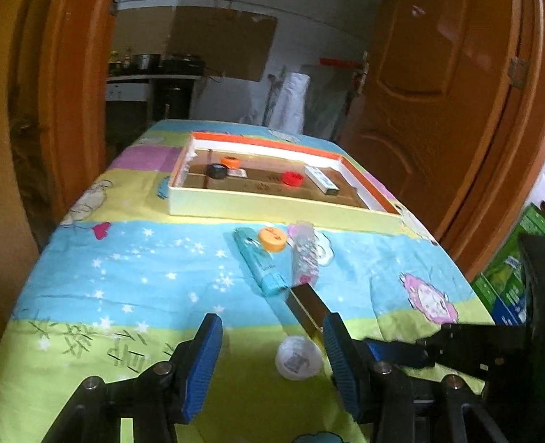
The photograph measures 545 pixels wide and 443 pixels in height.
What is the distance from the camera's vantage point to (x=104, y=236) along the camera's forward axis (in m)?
0.207

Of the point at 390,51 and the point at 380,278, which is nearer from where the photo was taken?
the point at 380,278

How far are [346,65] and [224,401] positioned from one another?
1779 mm

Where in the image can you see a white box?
[321, 179]

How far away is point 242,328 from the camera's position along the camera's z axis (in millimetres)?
168

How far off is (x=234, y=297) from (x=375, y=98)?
114.0 centimetres

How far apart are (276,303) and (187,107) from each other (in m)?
1.828

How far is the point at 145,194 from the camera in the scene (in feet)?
0.920

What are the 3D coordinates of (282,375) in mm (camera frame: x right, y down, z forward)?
(7, 100, 142)

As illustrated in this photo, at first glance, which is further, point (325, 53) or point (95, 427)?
point (325, 53)

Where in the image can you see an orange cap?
(230, 160)

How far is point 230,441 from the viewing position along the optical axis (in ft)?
0.323

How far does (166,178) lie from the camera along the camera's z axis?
32.7 cm

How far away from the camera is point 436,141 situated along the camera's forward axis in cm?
64.5

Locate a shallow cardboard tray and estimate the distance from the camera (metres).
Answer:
(277, 207), 0.275 metres

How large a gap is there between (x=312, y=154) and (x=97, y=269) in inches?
16.67

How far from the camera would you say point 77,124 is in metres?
0.223

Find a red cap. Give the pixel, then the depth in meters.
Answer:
[292,178], 0.373 meters

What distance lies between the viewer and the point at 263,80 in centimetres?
202.6

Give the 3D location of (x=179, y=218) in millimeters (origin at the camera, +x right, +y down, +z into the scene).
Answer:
(-99, -5, 257)

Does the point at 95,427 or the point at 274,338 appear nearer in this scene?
the point at 95,427

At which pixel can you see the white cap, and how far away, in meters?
[298, 357], 0.147 meters
